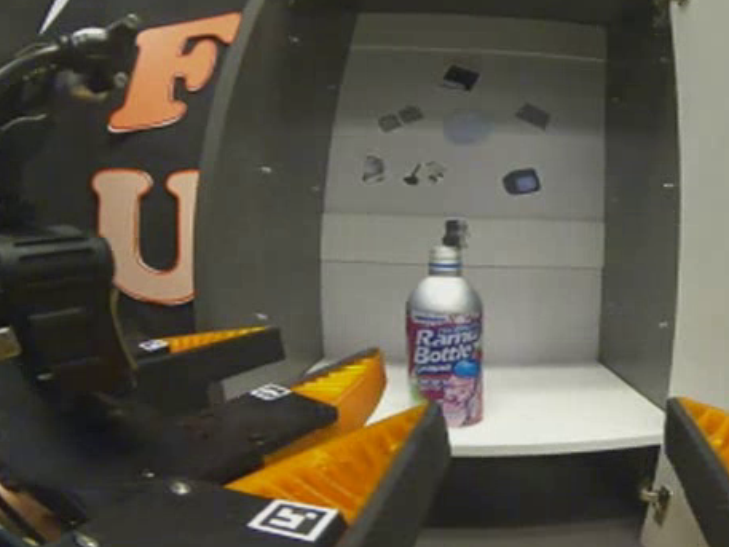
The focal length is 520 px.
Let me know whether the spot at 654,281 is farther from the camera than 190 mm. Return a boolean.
true

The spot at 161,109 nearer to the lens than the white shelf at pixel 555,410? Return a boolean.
false

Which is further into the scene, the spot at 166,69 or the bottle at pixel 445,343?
spot at 166,69

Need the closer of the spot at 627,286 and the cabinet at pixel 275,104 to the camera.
cabinet at pixel 275,104

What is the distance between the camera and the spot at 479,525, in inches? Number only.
22.1

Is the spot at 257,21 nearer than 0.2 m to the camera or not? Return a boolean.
false

